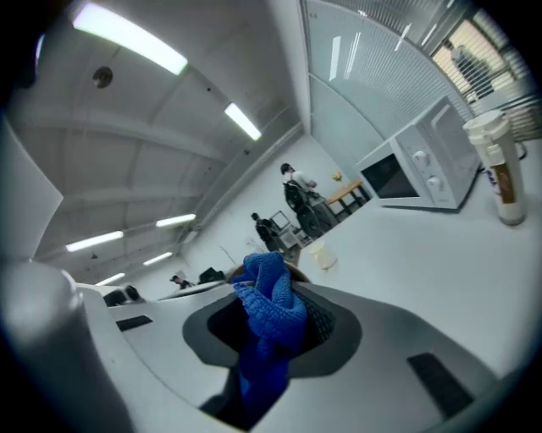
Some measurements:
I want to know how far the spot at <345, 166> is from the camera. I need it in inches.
111

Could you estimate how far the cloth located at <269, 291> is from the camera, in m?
0.09

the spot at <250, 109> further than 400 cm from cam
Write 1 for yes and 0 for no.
0

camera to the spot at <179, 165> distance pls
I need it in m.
2.68

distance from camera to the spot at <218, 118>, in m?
2.38

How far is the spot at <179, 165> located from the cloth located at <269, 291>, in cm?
377

